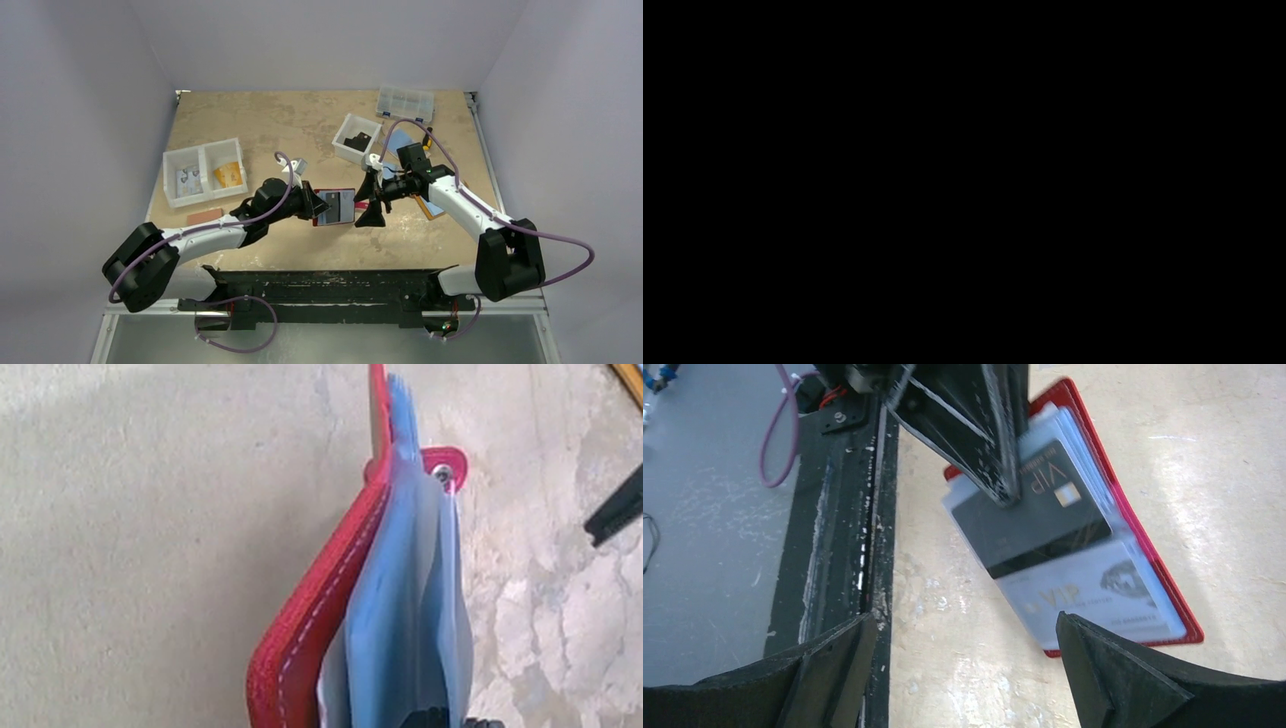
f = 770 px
depth of the spot at pixel 389,391 (centimetres):
18.3
the spot at pixel 331,602 distance to camera (centimetres):
11.0
distance the spot at pixel 17,499 to the spot at pixel 200,725 (centimetres):
8.1
the spot at pixel 200,725 distance to camera (centimetres):
24.3
